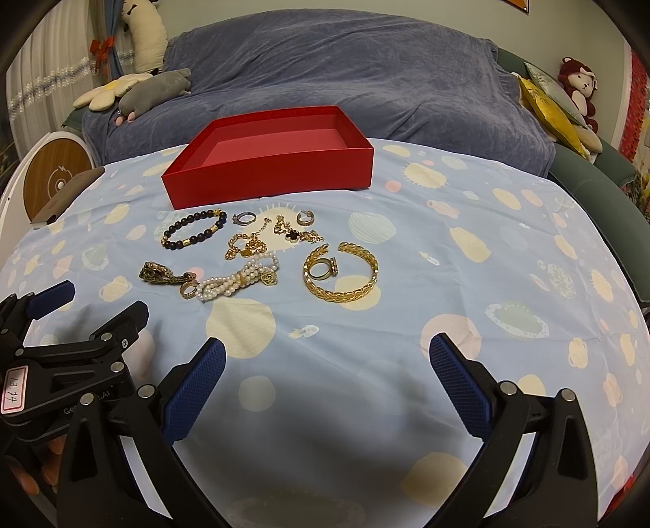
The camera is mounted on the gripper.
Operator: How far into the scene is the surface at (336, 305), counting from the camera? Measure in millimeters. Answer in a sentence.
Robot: The surface at (336, 305) is at a depth of 178mm.
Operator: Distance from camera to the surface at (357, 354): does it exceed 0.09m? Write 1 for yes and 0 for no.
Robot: 1
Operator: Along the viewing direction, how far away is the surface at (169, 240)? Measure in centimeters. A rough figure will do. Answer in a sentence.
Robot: The distance between the lens and the surface at (169, 240) is 22cm.
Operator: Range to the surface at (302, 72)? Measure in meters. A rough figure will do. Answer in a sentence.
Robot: The surface at (302, 72) lies at roughly 0.91m from the camera.
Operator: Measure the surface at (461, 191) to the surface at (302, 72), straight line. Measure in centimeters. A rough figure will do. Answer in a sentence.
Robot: From the surface at (461, 191) to the surface at (302, 72) it is 104cm.
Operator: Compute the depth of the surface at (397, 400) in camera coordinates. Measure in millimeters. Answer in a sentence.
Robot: From the viewpoint of this photo, the surface at (397, 400) is 130mm away.
